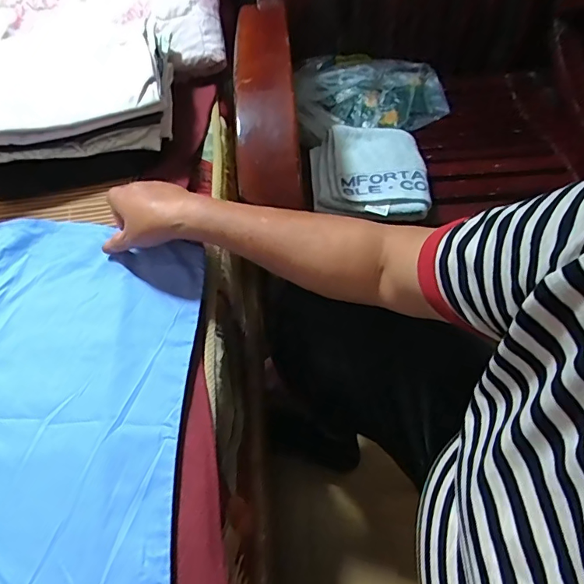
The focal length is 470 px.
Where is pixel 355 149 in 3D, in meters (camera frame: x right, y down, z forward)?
(0.105, -0.234, 0.771)

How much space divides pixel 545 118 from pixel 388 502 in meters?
0.752

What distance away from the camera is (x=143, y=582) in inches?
15.22

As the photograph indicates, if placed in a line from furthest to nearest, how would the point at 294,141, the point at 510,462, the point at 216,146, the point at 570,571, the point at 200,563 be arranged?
the point at 216,146
the point at 294,141
the point at 200,563
the point at 510,462
the point at 570,571

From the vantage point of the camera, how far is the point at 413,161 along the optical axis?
0.731 meters

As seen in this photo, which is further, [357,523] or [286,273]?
[357,523]

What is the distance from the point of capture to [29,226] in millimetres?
584

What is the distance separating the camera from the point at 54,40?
0.695 m

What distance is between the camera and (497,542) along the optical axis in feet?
0.986

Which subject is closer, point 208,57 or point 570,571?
point 570,571

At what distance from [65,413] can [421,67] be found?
864 millimetres

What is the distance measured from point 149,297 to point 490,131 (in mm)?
659

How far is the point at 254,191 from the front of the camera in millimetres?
534

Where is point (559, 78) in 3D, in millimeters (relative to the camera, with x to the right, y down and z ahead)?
(515, -412, 901)

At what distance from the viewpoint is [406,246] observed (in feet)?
1.459

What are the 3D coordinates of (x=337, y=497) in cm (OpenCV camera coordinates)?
(7.9, 35.7, 81.5)

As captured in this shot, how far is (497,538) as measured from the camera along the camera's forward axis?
11.83 inches

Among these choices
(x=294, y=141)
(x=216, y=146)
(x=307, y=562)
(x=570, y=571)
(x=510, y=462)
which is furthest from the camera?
(x=307, y=562)

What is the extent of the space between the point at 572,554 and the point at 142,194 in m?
0.483

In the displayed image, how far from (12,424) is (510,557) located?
17.79 inches

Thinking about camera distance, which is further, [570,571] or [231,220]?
[231,220]

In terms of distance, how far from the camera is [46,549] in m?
0.405

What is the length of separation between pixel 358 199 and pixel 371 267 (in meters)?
0.276
